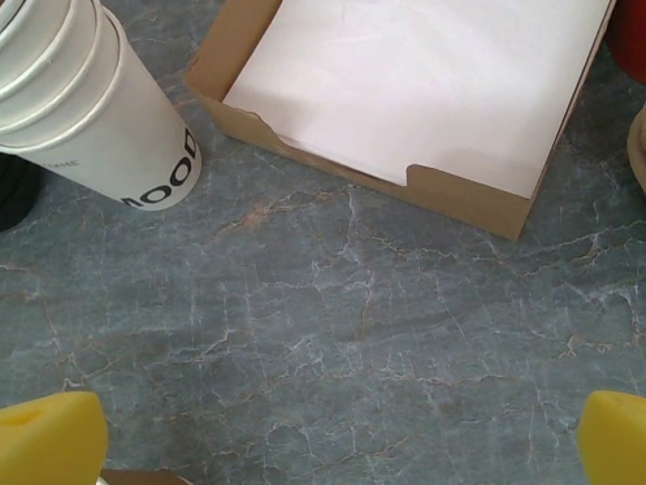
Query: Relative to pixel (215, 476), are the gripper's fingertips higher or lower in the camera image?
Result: Higher.
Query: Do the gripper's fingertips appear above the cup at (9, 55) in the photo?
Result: No.
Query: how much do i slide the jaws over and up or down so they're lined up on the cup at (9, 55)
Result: Left 4.9 inches / up 1.8 inches.
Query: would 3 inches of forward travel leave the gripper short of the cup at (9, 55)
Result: Yes.
